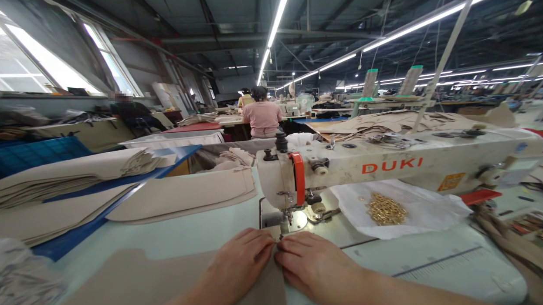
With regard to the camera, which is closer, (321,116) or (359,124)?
(359,124)

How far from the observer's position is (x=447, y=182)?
0.712 feet

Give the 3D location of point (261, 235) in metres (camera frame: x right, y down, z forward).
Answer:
(-0.015, 0.180, 0.238)

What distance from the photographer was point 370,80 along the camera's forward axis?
1.396 ft

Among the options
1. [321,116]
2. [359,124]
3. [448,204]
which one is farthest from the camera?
[321,116]

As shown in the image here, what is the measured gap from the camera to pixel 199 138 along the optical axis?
1.319 meters

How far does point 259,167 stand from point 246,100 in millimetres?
2764

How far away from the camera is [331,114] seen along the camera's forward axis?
184.0 cm

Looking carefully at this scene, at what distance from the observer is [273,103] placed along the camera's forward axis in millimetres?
1511

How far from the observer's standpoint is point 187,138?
135.4 centimetres

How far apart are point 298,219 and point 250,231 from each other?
0.110m

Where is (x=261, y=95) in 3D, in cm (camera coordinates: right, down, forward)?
(-10.0, -80.0, 149.3)

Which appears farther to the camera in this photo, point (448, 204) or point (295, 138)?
point (295, 138)

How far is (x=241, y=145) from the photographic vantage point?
1.026m

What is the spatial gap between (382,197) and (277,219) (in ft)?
0.877

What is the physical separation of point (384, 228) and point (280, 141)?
281mm

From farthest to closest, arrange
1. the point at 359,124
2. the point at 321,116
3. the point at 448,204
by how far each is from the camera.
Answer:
the point at 321,116 → the point at 359,124 → the point at 448,204

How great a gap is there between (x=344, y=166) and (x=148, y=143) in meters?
1.613

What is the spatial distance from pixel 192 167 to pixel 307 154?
3.385 ft

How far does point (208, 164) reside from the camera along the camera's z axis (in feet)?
3.519

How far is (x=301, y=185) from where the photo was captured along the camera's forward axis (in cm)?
16.0

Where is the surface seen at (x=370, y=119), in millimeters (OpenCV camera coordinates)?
(679, -302, 862)
